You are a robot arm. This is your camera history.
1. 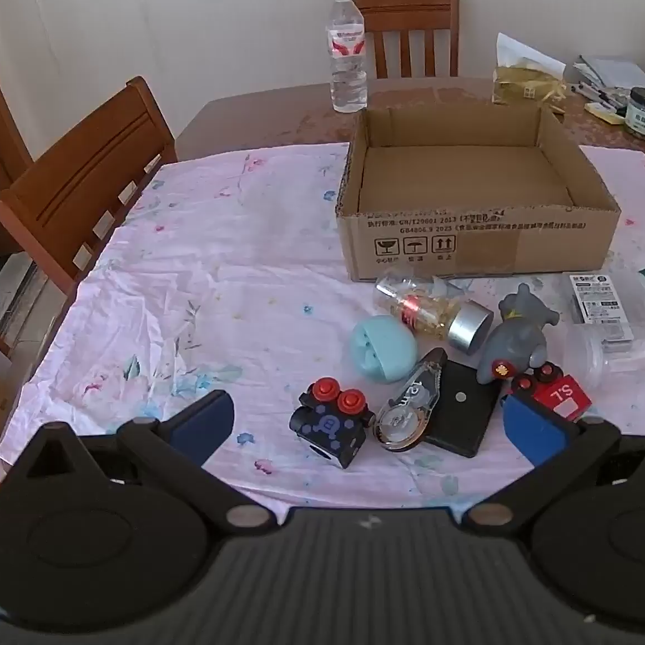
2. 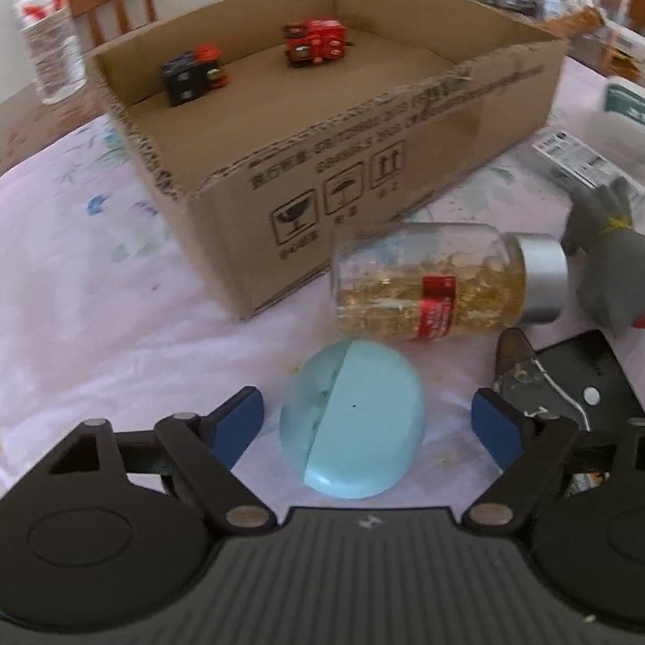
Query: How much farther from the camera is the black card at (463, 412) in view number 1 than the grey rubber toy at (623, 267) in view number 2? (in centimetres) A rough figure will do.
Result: 13 centimetres
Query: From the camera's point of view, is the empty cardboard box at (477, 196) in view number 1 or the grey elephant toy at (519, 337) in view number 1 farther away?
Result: the empty cardboard box
